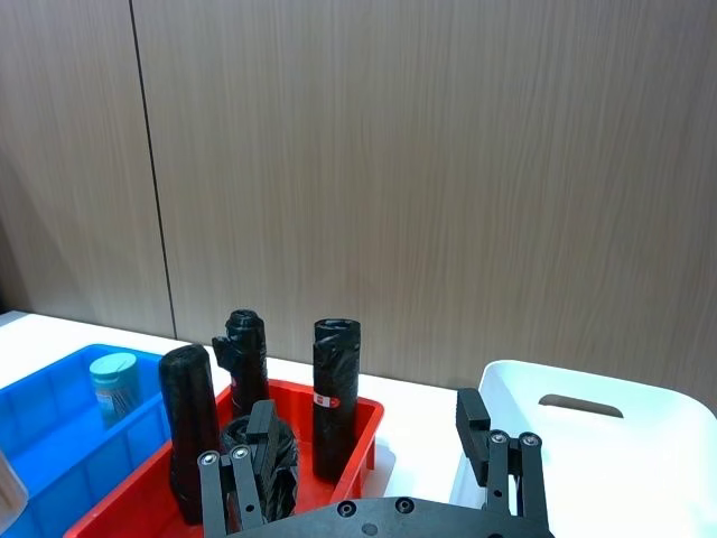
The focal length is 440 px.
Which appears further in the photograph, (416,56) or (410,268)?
(410,268)

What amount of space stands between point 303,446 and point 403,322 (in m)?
0.213

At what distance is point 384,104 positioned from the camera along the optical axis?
534mm

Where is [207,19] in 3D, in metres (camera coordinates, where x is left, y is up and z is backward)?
(0.192, 0.324, -0.567)

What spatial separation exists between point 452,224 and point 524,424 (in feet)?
0.803

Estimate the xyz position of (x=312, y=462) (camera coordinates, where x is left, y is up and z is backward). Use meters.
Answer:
(0.048, -0.208, -0.474)

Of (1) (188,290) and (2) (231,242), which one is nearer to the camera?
(2) (231,242)

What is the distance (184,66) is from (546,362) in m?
0.622

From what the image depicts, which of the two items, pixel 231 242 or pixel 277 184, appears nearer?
pixel 277 184

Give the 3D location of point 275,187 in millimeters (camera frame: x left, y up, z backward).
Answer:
(112, 113, -610)

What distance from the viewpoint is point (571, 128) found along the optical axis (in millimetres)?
480

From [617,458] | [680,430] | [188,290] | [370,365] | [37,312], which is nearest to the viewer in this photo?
[680,430]

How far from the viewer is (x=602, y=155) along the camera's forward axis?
479 millimetres

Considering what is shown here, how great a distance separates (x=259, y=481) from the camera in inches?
5.24

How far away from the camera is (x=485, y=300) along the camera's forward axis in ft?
1.866

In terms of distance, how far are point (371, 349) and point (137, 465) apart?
32.5cm

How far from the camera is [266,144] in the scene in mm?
596

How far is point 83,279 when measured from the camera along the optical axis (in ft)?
2.509

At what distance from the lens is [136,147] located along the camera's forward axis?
0.653 meters

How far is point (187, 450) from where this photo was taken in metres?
0.377

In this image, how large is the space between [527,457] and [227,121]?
22.98 inches

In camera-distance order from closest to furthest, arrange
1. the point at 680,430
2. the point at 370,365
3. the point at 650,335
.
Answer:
the point at 680,430, the point at 650,335, the point at 370,365

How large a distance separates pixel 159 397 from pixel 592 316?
0.508 m
